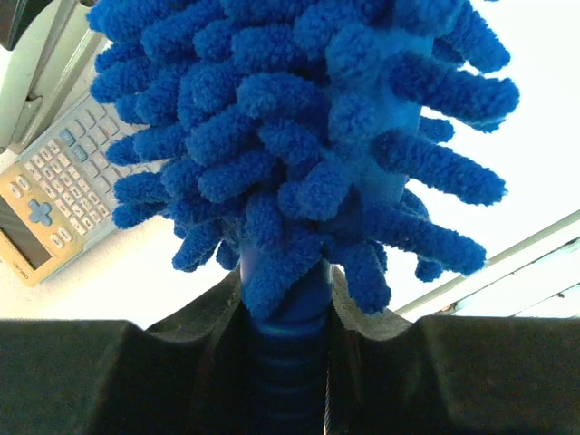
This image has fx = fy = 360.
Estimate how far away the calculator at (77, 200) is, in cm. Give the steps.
True span ≈ 8.1 cm
Opposite edges: (28, 148), (109, 234)
Apparent span = sqrt((109 - 28)^2 + (234 - 148)^2) = 118 px
Distance = focal length * true span / apparent span = 360 * 8.1 / 118 = 24.7 cm
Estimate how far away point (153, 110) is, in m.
0.075
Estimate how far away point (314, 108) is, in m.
0.068
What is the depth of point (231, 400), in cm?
8.3
